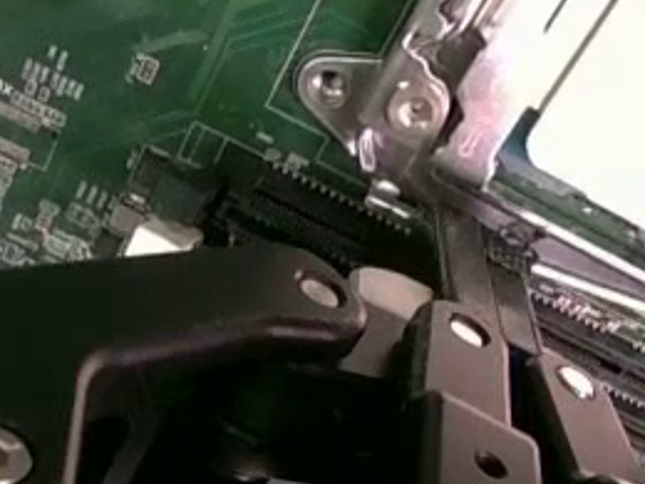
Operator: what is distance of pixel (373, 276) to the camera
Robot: The depth is 12.8 cm.
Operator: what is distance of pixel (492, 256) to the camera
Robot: The depth is 14.6 cm.
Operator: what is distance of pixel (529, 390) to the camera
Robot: The depth is 11.8 cm.
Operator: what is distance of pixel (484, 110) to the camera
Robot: The depth is 14.2 cm.
